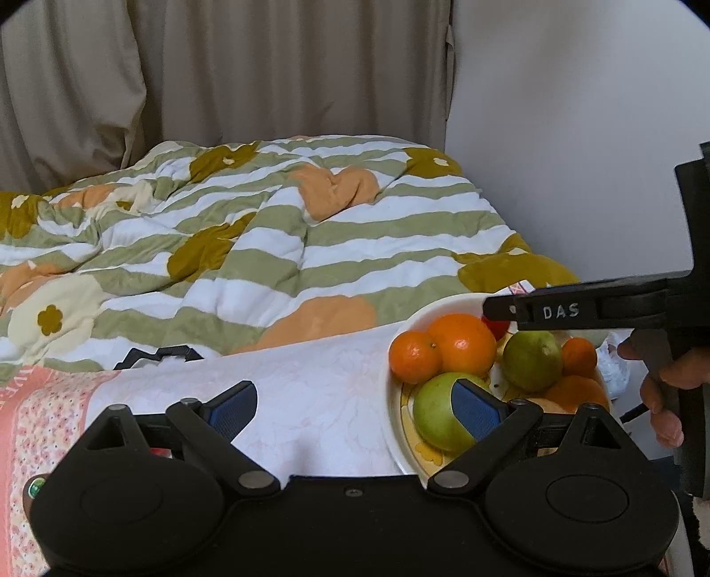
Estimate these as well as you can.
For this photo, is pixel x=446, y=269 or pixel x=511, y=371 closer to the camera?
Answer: Pixel x=511, y=371.
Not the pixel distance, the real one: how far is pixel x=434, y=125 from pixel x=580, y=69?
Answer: ~70.7 centimetres.
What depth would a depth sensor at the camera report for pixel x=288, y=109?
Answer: ~106.6 centimetres.
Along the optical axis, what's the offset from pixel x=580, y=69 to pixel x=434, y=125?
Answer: ~65.6 centimetres.
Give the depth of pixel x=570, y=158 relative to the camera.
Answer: ~62.2 centimetres.
